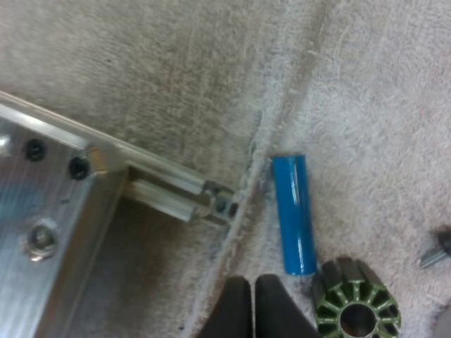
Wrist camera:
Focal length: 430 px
How much jaw opening does the blue cylinder located at (294, 213) require? Use m. Tell me briefly. -> The estimated width of the blue cylinder located at (294, 213) is 0.017 metres.
What size is the blue cylinder located at (294, 213) along its longest edge? Use m. Tell me briefly. -> At its longest, the blue cylinder located at (294, 213) measures roughly 0.065 metres.
Give the depth of the blue cylinder located at (294, 213) relative to the camera. Use m. Tell me briefly. -> The blue cylinder located at (294, 213) lies at roughly 0.230 metres from the camera.
